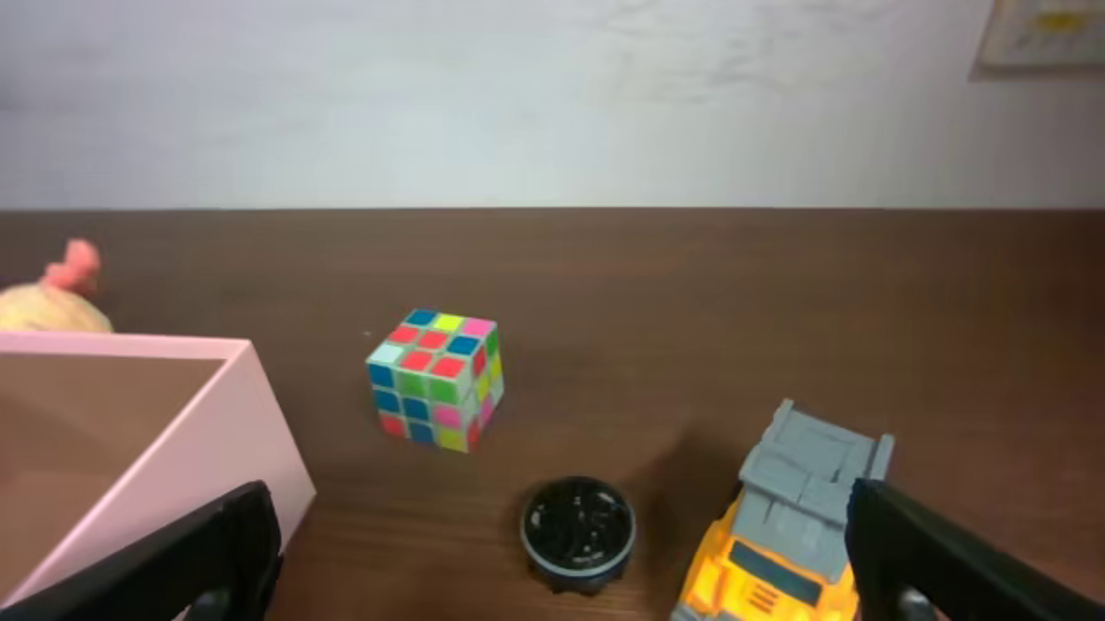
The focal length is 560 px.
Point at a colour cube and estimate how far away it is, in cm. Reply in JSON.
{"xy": [435, 363], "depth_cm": 30.4}
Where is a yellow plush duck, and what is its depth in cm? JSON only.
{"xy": [44, 304], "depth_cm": 37.8}
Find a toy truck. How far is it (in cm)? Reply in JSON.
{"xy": [769, 571], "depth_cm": 19.9}
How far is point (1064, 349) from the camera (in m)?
0.38
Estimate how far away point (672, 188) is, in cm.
61.4
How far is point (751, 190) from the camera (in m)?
0.61
